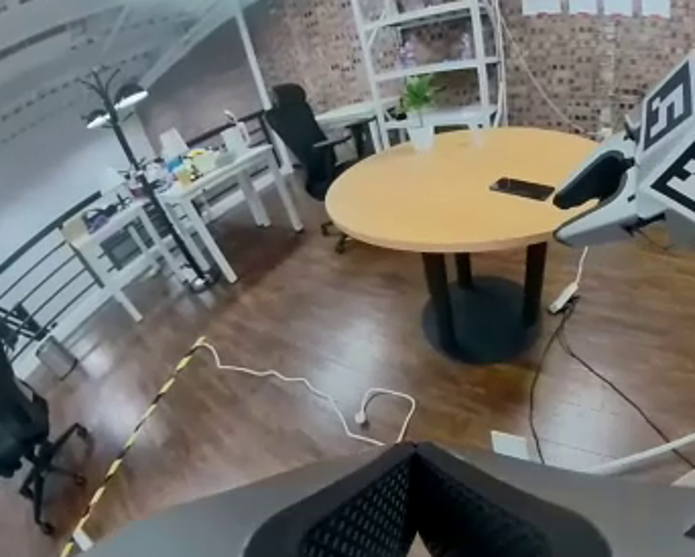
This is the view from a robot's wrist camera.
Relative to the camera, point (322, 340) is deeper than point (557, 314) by 0.38 meters.
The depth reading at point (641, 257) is 1.24 meters.
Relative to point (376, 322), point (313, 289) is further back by 0.39 meters.
